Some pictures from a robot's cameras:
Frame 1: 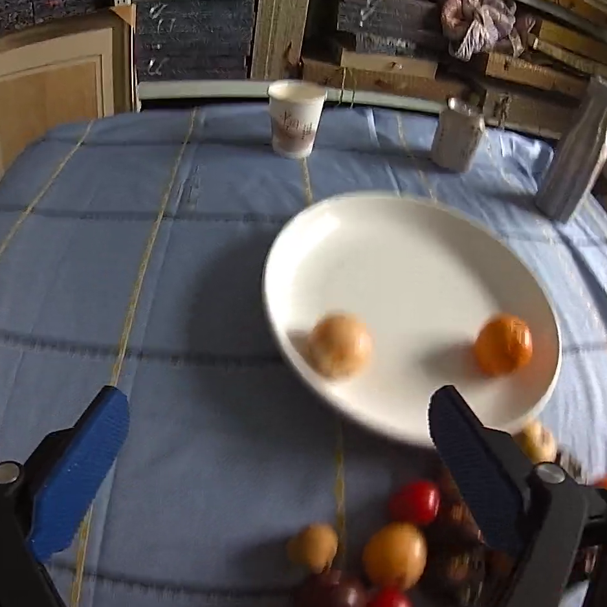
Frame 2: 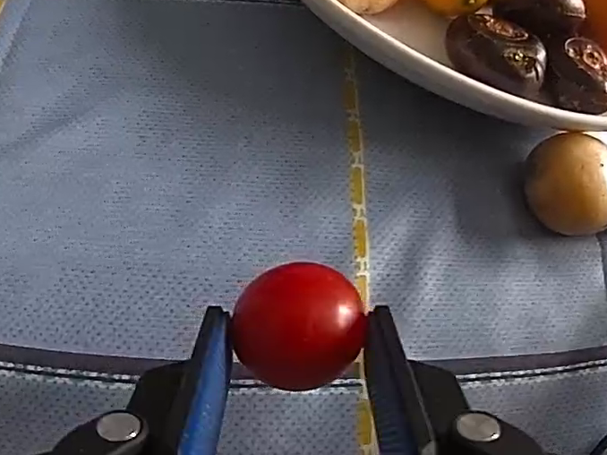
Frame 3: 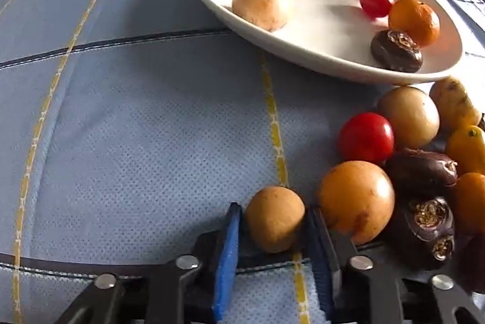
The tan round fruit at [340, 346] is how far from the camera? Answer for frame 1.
Approximately 25.5 centimetres.
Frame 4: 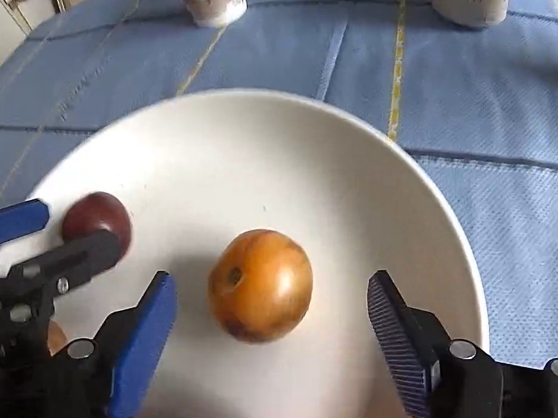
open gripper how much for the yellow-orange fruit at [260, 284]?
I'd estimate 3.9 centimetres.
